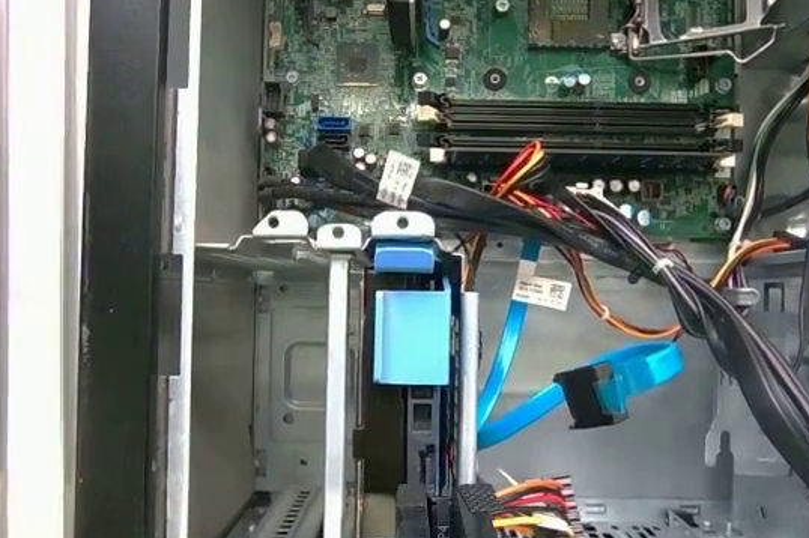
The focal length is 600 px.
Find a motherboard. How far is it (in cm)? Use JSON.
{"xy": [448, 42], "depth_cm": 31.0}
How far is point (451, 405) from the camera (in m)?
0.178
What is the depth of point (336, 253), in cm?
17.0
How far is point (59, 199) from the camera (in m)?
0.328
